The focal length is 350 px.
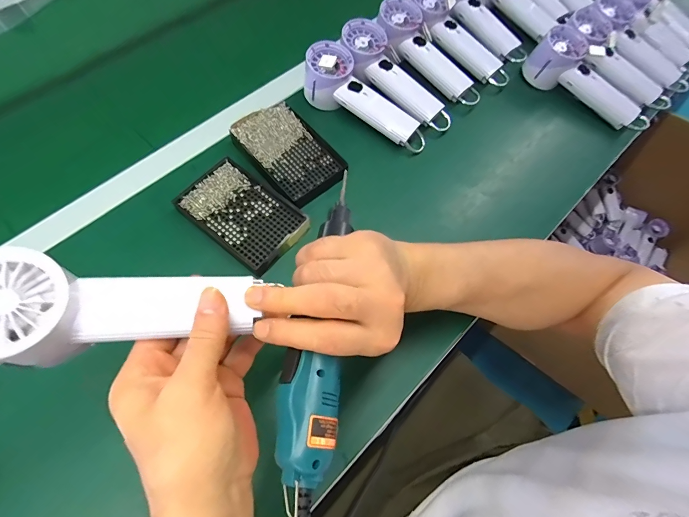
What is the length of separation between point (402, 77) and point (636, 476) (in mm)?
498

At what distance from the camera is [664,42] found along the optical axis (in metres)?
0.577

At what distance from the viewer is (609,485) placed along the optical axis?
26.2 cm

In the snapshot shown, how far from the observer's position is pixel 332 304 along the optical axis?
0.215 metres

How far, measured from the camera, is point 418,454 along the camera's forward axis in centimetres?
48.1

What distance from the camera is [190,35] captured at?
0.968 m

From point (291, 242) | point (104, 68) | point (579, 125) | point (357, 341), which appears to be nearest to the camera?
point (357, 341)

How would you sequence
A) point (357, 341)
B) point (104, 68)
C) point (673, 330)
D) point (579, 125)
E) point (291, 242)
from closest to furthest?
point (357, 341) → point (673, 330) → point (291, 242) → point (579, 125) → point (104, 68)

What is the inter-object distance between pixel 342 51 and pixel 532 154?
0.301 metres

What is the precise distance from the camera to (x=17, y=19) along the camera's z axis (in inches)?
25.40

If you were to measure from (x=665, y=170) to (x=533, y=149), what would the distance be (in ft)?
3.039

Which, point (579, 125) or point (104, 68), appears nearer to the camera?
point (579, 125)

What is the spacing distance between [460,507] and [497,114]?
1.657 feet

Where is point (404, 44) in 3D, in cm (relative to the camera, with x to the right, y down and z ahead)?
(8.9, -31.8, 52.2)

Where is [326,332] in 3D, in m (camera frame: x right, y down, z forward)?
(-0.011, 0.047, 0.221)

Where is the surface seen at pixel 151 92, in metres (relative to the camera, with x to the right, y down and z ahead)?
(-0.537, -0.460, 0.977)

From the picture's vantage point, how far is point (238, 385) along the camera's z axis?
265 millimetres

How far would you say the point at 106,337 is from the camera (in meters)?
0.220

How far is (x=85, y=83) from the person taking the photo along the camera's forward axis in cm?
85.3

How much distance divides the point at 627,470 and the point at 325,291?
0.262 m

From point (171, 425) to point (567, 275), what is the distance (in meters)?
0.338

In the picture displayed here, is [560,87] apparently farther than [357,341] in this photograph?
Yes

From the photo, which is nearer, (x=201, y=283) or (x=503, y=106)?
(x=201, y=283)
